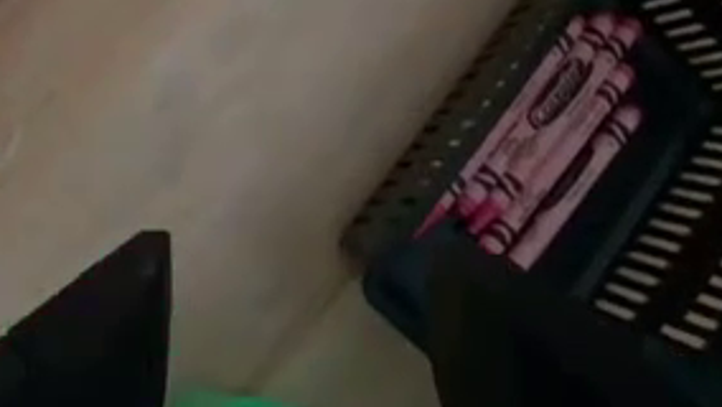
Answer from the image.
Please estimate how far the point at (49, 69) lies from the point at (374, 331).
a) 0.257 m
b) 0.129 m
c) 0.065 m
b)

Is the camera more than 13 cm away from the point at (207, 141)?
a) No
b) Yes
b)

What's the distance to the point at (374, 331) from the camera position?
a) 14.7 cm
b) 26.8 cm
b)

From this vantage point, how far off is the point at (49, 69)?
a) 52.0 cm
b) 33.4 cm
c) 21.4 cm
c)

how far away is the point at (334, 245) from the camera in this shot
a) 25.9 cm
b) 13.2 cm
a)

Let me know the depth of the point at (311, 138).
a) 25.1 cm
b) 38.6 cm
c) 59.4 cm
a)

